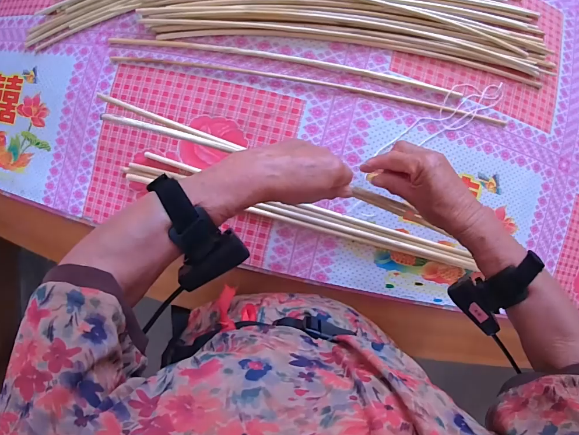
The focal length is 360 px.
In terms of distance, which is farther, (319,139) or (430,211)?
(319,139)

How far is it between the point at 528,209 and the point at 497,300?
0.808 feet

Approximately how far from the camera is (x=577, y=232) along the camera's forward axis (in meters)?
0.483

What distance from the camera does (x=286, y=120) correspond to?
468 millimetres

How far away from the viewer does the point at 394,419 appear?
201 millimetres

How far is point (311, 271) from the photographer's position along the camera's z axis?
0.491 m

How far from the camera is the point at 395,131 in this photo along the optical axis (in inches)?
18.29

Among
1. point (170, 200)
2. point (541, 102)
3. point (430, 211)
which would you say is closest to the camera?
point (170, 200)

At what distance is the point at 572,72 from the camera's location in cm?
43.8

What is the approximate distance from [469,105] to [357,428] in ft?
1.474

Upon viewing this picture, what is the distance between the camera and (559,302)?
0.856ft

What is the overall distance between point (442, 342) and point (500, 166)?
11.25 inches

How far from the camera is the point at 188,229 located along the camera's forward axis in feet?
0.936

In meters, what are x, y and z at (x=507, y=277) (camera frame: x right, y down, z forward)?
(0.210, 0.059, 0.300)

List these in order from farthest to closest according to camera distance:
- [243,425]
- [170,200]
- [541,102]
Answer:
[541,102] → [170,200] → [243,425]

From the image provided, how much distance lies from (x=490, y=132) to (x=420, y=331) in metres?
0.322

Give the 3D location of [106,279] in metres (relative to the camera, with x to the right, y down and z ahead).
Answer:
(-0.146, 0.048, 0.255)

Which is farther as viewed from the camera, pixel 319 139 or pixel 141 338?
pixel 319 139

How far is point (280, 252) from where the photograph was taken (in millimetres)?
489

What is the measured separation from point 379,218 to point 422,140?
0.124 meters

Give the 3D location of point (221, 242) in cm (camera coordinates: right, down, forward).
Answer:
(-6.3, 2.3, 33.0)

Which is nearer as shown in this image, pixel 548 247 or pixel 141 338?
pixel 141 338

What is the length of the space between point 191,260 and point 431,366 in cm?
172.7
